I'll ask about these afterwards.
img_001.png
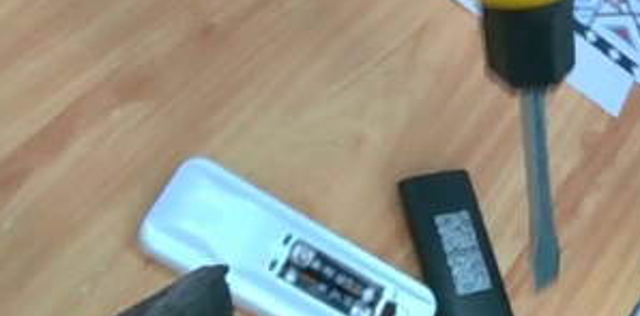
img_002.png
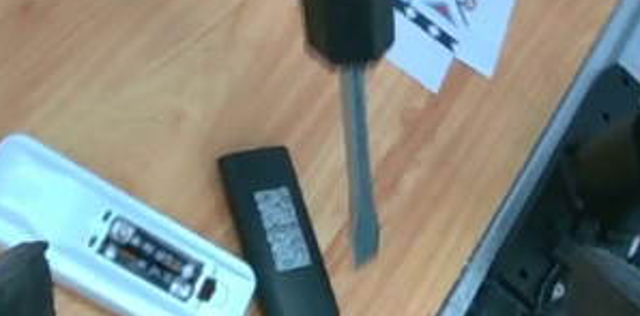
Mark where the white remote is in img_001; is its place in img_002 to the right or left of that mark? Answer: Left.
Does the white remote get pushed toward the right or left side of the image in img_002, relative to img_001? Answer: Left.
